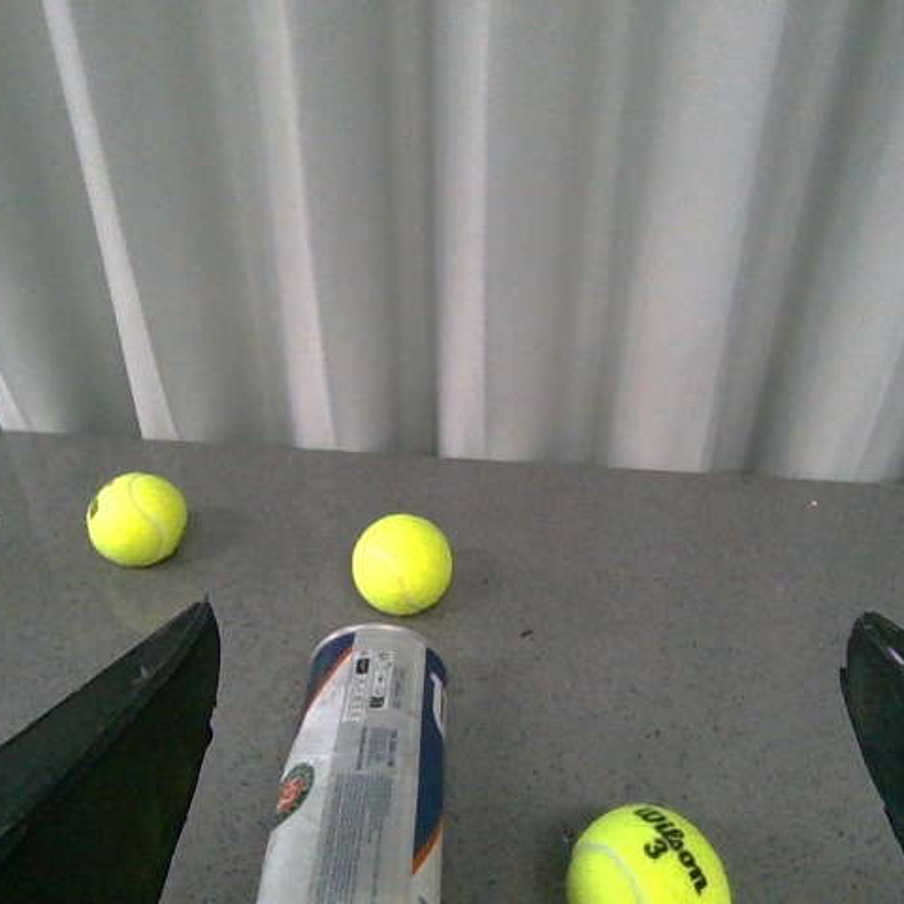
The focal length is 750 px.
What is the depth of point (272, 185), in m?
0.614
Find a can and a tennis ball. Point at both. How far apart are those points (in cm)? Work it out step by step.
Can: pixel (355, 839), depth ≈ 30.9 cm
Tennis ball: pixel (639, 855), depth ≈ 31.2 cm
Gap in the image plane ≈ 11.9 cm
Depth gap = 31.2 − 30.9 = 0.3 cm
Straight-line distance = √(gap in the image plane² + depth gap²) = √(11.9² + 0.3²) = 11.9 cm
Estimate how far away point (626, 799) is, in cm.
40.2
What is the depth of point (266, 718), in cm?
44.9
